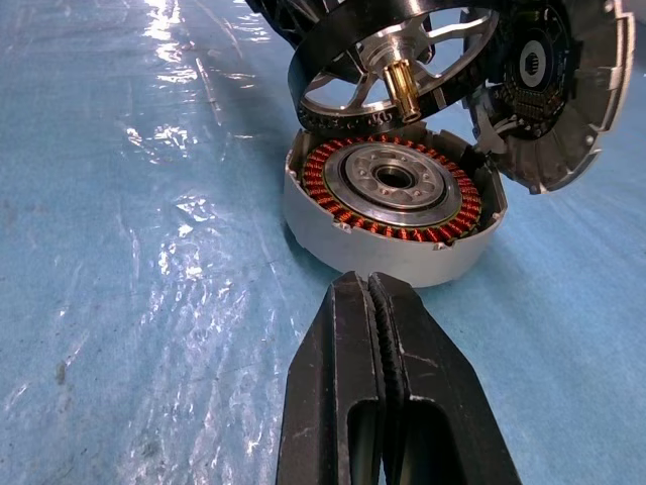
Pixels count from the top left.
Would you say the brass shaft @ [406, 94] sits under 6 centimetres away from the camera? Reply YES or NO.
NO
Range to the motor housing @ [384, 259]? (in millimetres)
About 137 millimetres.
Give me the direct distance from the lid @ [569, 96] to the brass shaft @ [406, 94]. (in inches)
Approximately 2.1 inches.
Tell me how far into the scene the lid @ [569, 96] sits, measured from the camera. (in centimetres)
Maybe 11.8 centimetres.
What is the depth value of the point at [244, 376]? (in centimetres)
That's 13.7 centimetres.
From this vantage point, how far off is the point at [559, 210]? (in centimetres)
Depth: 21.7 centimetres.
